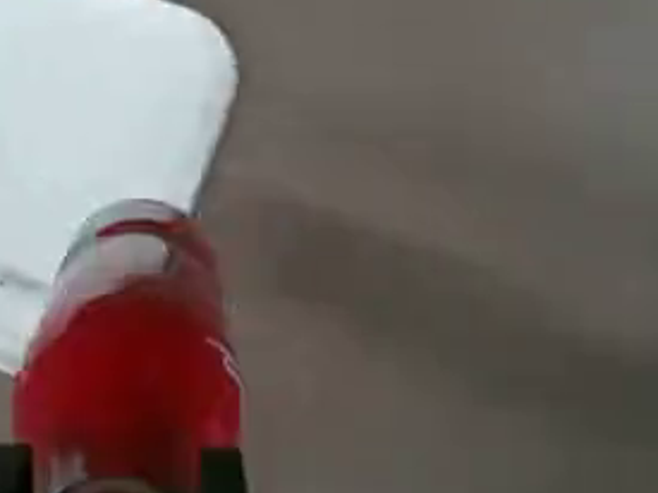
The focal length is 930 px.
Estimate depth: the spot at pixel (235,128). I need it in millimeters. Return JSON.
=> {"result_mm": 484}
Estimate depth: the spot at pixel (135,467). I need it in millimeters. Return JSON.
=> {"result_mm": 158}
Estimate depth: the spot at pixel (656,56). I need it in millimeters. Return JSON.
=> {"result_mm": 493}
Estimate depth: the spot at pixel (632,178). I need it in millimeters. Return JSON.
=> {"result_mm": 510}
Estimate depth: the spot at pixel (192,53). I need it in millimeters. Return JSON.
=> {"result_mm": 466}
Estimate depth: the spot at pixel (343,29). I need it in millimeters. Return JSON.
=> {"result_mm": 475}
